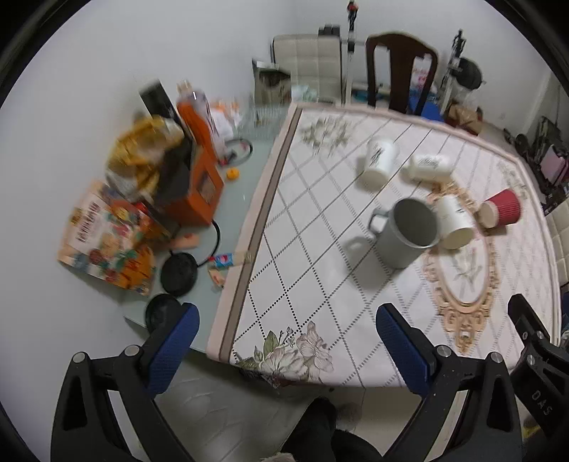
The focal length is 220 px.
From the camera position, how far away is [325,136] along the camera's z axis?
51.5 centimetres

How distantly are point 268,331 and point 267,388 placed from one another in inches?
13.33

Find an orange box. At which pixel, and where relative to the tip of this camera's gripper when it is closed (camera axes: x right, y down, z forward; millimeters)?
(199, 185), offset (-163, -141, 252)

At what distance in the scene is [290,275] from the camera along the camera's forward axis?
37.0cm

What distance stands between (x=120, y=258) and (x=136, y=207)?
0.116 meters

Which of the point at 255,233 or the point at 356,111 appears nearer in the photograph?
the point at 255,233

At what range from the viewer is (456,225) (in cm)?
30.1

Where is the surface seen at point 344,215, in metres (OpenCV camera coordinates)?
(0.111, -0.050, 0.408)

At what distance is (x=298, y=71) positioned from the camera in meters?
1.042

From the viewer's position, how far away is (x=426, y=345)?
70mm

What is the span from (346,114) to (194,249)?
556mm

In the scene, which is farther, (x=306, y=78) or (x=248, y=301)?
(x=306, y=78)

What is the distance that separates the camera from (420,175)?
0.397 m

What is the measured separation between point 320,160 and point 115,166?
1.483 ft

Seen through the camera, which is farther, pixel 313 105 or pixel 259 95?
pixel 259 95

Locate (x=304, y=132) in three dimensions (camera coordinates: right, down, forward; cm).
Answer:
(5.0, -29.1, 53.1)

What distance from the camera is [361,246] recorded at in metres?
0.377

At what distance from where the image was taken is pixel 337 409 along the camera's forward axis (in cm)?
75.0
